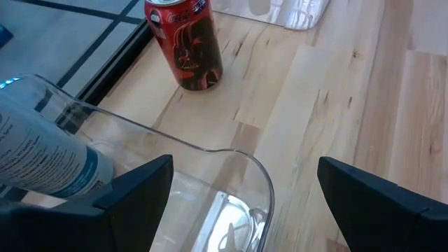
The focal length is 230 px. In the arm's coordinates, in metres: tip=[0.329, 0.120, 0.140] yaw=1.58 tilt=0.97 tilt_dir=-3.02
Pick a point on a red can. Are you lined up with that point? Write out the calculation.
Red can: pixel (185, 42)
Going straight down, the gripper lands at: (259, 226)
Gap right in the image ≈ -0.056 m
Gap up in the image ≈ 0.155 m
Image right, in the arm's axes = (cos(yaw), sin(yaw)) = (cos(1.58), sin(1.58)) = (-0.009, 1.000)
Image up, in the arm's axes = (-sin(yaw), cos(yaw)) = (-1.000, -0.009)
Move = gap right × image right + gap up × image up = -0.056 × (-0.009, 1.000) + 0.155 × (-1.000, -0.009) = (-0.154, -0.057) m
New position = tip + move = (0.329, 0.120) + (-0.154, -0.057) = (0.175, 0.063) m
Length of the move = √((-0.154)² + (-0.057)²) = 0.164 m
Lined up (within 0.02 m)? 0.164 ≥ 0.02, so no
